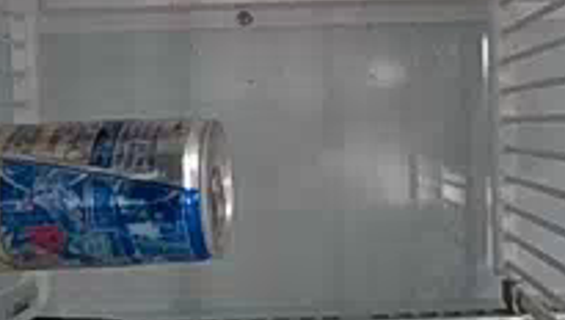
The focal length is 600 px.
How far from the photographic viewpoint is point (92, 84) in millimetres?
371

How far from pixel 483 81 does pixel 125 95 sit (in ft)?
0.709

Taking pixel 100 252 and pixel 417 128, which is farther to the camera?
pixel 417 128

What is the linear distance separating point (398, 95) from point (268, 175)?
0.092 metres

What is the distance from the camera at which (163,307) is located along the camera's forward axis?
372 millimetres

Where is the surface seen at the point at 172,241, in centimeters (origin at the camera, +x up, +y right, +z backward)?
(-2.7, -3.6, -20.6)

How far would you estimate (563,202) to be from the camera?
34.8 centimetres

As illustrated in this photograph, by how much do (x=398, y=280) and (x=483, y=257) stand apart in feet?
0.176

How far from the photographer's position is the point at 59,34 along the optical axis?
370mm

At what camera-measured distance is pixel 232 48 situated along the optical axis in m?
0.363

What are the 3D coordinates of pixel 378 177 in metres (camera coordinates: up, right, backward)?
(-0.011, 0.059, -0.360)

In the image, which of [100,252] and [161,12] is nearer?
[100,252]

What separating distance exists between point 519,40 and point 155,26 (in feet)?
0.712

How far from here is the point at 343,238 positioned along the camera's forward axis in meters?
0.363

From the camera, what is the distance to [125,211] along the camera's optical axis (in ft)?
0.662

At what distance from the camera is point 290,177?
0.365 meters

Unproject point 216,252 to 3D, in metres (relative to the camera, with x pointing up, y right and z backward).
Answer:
(-0.033, -0.023, -0.218)

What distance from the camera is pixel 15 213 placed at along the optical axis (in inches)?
8.07

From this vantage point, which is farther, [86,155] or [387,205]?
[387,205]

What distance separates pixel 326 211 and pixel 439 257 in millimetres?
74

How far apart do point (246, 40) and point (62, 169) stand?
0.181 m
